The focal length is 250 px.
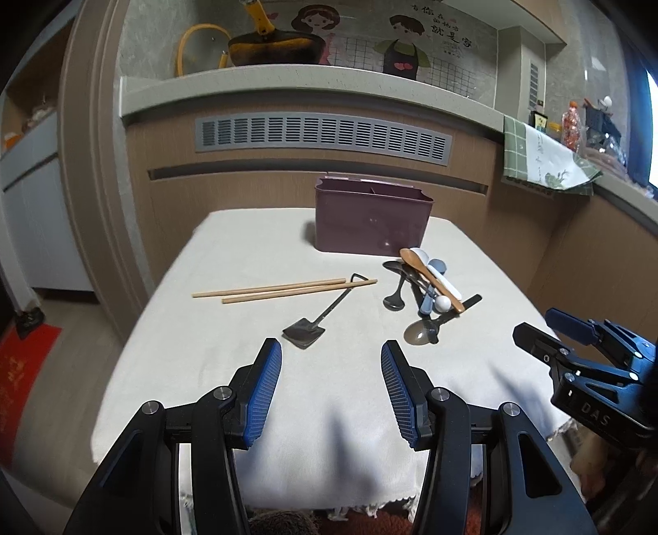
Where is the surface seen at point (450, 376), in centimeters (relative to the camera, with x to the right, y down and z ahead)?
(12.5, 10.1, 22.6)

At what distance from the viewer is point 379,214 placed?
37.3cm

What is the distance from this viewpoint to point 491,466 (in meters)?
0.050

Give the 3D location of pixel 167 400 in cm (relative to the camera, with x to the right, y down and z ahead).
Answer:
(-14.8, 11.1, 17.5)

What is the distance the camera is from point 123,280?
47.5cm

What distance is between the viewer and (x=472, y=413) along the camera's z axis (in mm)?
67

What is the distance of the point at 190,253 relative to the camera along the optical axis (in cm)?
38.0

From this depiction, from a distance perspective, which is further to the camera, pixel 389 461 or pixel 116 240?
pixel 116 240

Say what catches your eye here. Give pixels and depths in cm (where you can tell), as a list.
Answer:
- table (205, 357): 22.4 cm
- grey vent (323, 134): 47.7 cm
- purple utensil bin (372, 219): 37.9 cm
- small shovel-shaped metal spoon (304, 333): 26.5 cm
- pan (275, 47)

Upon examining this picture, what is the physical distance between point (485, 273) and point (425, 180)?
28.6 centimetres

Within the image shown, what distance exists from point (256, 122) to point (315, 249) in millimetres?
310

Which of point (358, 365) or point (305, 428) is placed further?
point (358, 365)

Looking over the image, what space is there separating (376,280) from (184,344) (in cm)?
25.9

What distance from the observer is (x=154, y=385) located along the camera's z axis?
18.3 cm

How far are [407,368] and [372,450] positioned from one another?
0.126 m

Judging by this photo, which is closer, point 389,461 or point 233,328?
point 389,461

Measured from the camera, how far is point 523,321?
11.73 inches

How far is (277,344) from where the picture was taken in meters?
0.115
